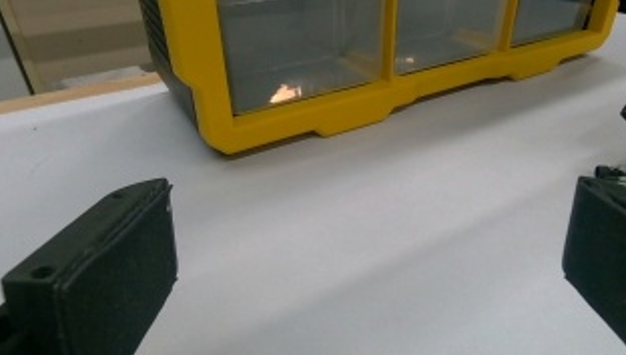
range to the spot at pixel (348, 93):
29 cm.
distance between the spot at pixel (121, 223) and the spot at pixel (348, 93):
23 cm.
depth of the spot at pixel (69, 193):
25 cm.
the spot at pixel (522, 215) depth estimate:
22 cm.
